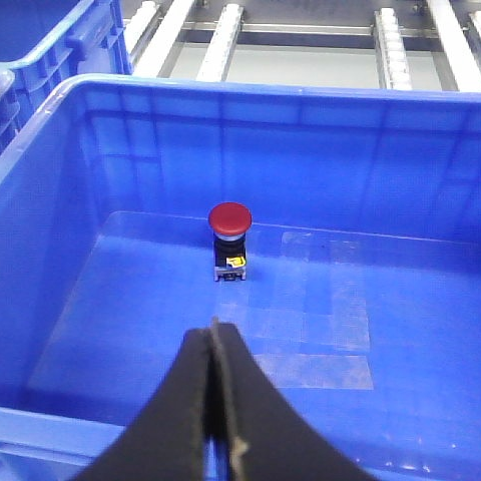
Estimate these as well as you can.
<question>Gripper pointing at the box at pixel (185, 90) with under 2 cm of offset from its axis?
Options: No | Yes</question>
<answer>No</answer>
<question>Along the gripper's pointing direction, would the box at pixel (185, 90) lie beyond a 80 cm advance?
Options: Yes | No</question>
<answer>No</answer>
